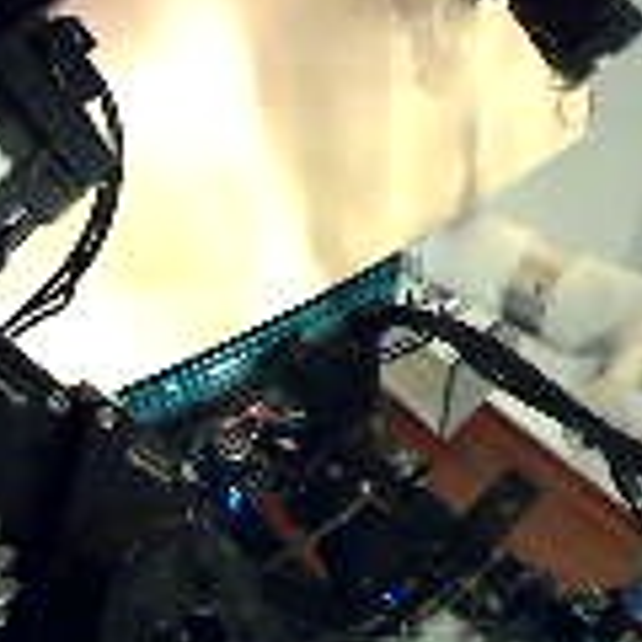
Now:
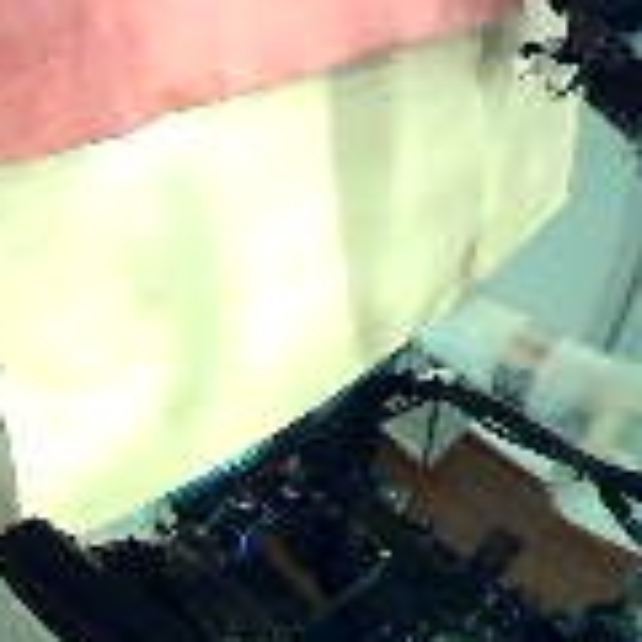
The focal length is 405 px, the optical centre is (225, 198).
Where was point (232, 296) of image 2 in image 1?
[171, 139]
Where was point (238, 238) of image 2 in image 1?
[173, 68]
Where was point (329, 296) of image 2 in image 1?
[293, 165]
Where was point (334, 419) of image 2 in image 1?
[326, 349]
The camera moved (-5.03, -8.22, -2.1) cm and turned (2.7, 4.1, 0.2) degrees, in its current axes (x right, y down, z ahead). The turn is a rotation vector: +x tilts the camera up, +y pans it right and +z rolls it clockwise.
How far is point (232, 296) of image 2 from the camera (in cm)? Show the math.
Same point in image 1: (171, 139)
Lens distortion: small
Corrected for the turn = (171, 139) rotated by (-2.7, -4.1, -0.2) degrees = (141, 158)
Shift in y = 158 - 296 = -138 px
Pixels from centre = 158 - 198 = -40 px
Depth = (focal length · move down - pixels from centre · move ahead) / shift = (405 · (-8.22) - (-40) · (-2.1)) / (-138) = (-3329.1 - 84) / (-138) = -3413.1 / (-138) = 24.7 cm
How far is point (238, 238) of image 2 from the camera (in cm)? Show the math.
Same point in image 1: (173, 68)
Lens distortion: small
Corrected for the turn = (173, 68) rotated by (-2.7, -4.1, -0.2) degrees = (144, 88)
Shift in y = 88 - 238 = -150 px
Pixels from centre = 88 - 198 = -110 px
Depth = (focal length · move down - pixels from centre · move ahead) / shift = (405 · (-8.22) - (-110) · (-2.1)) / (-150) = (-3329.1 - 231) / (-150) = -3560.1 / (-150) = 23.7 cm
